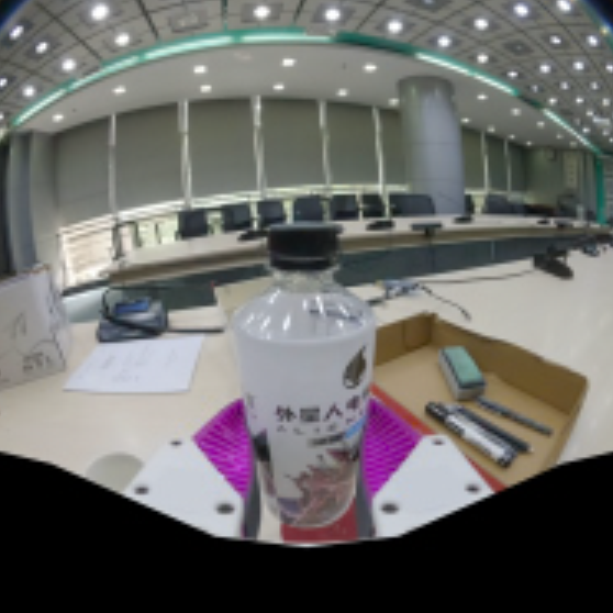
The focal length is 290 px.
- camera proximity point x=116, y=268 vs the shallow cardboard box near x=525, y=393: The shallow cardboard box near x=525, y=393.
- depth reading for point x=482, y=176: 22.4ft.
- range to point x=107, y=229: 13.0ft.
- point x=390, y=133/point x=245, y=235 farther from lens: Point x=390, y=133.
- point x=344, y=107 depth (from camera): 16.5ft.
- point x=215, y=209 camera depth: 14.8ft.
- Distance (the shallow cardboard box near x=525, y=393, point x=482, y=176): 29.9ft.
